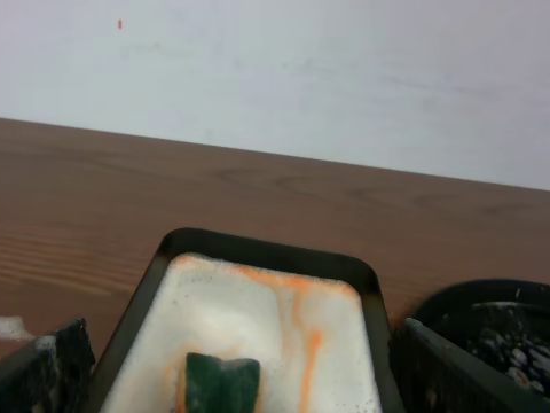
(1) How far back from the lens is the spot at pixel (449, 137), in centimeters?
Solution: In camera coordinates, the spot at pixel (449, 137) has a depth of 58.8 centimeters.
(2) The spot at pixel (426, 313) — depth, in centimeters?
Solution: The depth of the spot at pixel (426, 313) is 32.8 centimeters.
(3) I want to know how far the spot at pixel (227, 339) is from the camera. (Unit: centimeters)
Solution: Seen from the camera, the spot at pixel (227, 339) lies at a depth of 27.2 centimeters.
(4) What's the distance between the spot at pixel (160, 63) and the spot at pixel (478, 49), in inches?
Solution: As the crow flies, the spot at pixel (160, 63) to the spot at pixel (478, 49) is 17.3 inches.
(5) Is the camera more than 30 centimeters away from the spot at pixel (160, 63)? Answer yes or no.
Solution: Yes.
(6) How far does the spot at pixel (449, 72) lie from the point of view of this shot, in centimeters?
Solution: From the viewpoint of this photo, the spot at pixel (449, 72) is 54.2 centimeters away.
